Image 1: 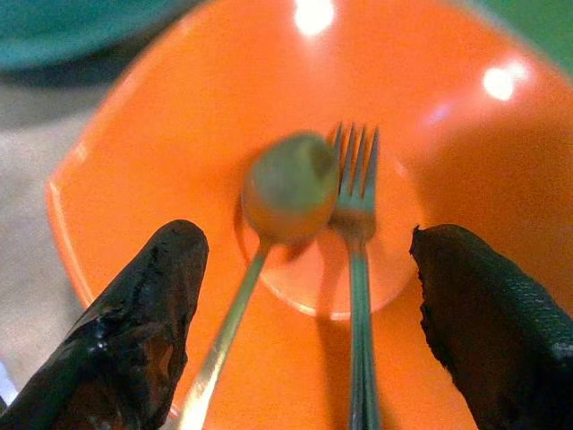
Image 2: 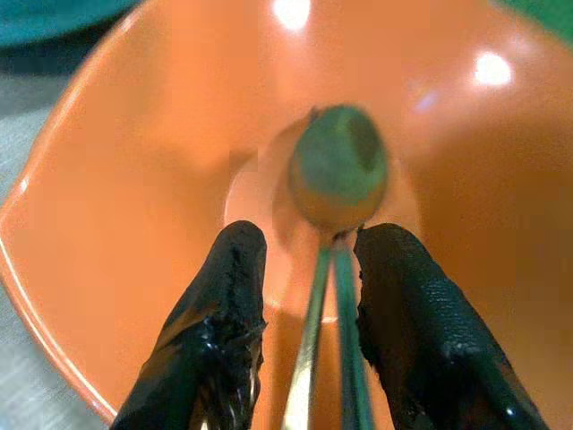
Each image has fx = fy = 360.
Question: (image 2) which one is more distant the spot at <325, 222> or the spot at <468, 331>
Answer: The spot at <325, 222>

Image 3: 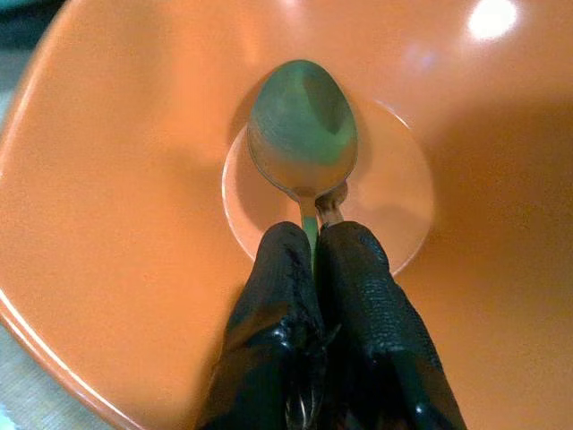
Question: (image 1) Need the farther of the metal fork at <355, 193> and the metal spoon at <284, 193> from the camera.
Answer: The metal fork

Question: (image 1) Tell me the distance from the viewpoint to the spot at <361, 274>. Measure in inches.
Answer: 5.9 inches

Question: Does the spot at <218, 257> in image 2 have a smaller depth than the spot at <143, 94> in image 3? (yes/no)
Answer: Yes

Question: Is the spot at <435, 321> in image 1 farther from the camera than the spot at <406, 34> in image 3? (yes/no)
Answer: No

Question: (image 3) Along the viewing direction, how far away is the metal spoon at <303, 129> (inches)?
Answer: 5.5 inches

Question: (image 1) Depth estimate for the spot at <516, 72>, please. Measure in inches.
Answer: 6.3 inches

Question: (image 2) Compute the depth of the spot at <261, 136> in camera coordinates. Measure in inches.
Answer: 5.9 inches

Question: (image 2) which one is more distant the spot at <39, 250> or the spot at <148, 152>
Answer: The spot at <148, 152>

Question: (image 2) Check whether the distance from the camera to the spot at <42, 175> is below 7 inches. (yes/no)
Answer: Yes

